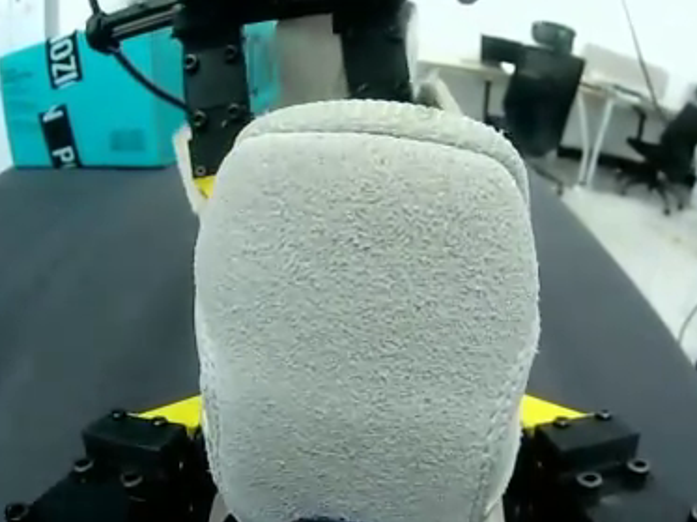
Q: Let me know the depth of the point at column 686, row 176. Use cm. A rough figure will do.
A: 247 centimetres
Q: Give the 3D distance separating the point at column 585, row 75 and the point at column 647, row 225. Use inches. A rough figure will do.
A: 57 inches
